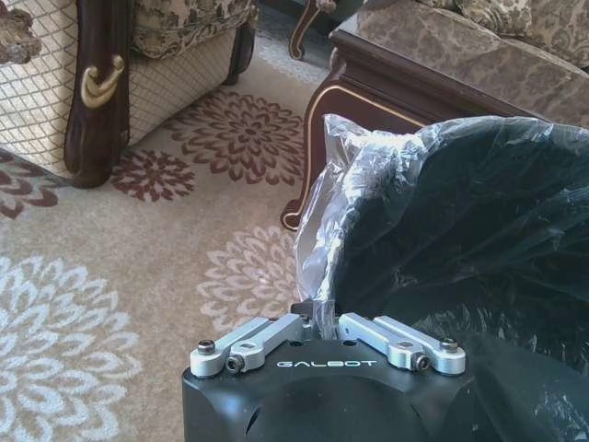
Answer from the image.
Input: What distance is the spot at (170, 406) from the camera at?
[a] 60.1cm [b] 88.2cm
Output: a
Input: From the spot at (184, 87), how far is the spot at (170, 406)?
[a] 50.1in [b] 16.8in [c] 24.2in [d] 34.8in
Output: d
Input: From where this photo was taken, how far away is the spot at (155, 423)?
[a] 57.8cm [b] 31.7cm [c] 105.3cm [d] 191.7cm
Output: a
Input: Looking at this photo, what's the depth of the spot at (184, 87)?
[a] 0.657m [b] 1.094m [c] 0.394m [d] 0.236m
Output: b
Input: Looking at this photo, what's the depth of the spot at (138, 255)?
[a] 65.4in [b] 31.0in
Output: b
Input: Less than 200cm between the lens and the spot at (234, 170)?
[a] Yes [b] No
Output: a
